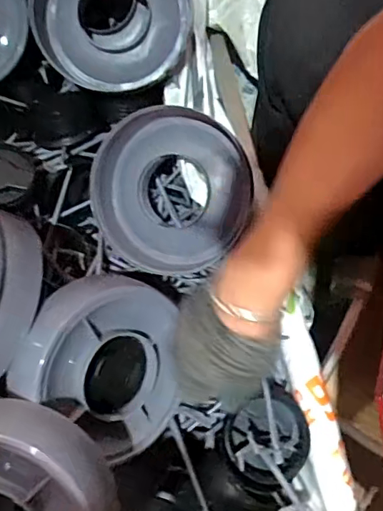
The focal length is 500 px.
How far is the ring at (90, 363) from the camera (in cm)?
42.5
